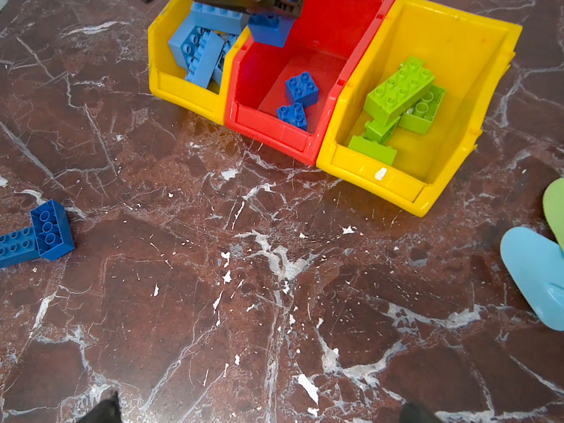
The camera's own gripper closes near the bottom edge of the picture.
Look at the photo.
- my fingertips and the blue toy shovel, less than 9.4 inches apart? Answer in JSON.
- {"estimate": false}
